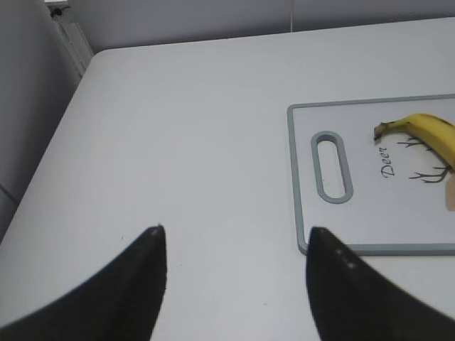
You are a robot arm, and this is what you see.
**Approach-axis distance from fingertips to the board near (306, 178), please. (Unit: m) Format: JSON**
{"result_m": 0.292}

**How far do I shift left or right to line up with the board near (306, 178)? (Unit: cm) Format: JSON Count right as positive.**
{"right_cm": 9.1}

